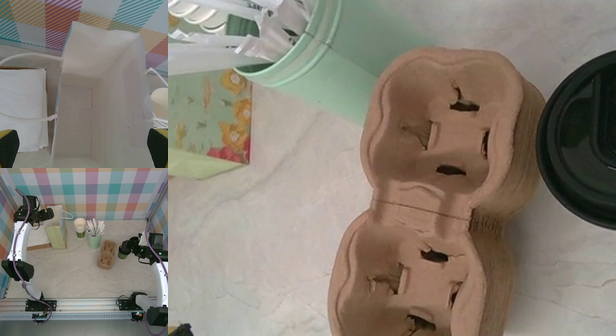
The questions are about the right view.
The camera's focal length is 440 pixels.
- Depth comparison between the spot at pixel (176, 97) and the carrier near (427, 215): which is farther?
A: the carrier near (427, 215)
B: the spot at pixel (176, 97)
- B: the spot at pixel (176, 97)
- Give an estimate of the distance between the spot at pixel (176, 97) and the spot at pixel (416, 11).
A: 11.2in
B: 6.2in
- A: 11.2in
- What is the depth value of the spot at pixel (613, 293)?
A: 6.7in
B: 11.3in
- B: 11.3in
- Would the spot at pixel (435, 78) be farther from the viewpoint than the spot at pixel (326, 232)?
A: Yes
B: No
- B: No
- At what distance from the camera does the spot at pixel (438, 158) appear?
A: 6.3in
B: 48.3in
C: 12.4in
D: 24.4in
- C: 12.4in
- How much distance separates the camera from the spot at pixel (416, 11)?
A: 17.5in
B: 31.7in
C: 9.7in
D: 5.4in
- A: 17.5in
